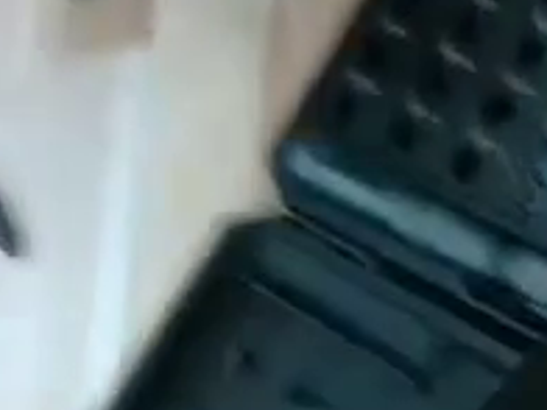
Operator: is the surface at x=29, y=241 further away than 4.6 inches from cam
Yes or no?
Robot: yes
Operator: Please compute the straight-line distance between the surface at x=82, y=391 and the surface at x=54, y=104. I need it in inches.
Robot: Somewhere around 3.5 inches.
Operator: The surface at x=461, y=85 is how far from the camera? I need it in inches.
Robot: Roughly 8.4 inches.
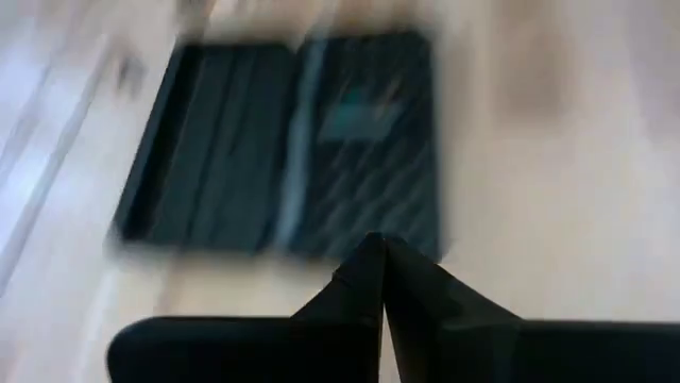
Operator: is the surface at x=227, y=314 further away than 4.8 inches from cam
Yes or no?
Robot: yes
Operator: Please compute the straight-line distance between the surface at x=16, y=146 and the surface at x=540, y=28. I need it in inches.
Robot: Somewhere around 15.5 inches.
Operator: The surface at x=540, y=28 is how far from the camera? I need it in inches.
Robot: Roughly 9.0 inches.
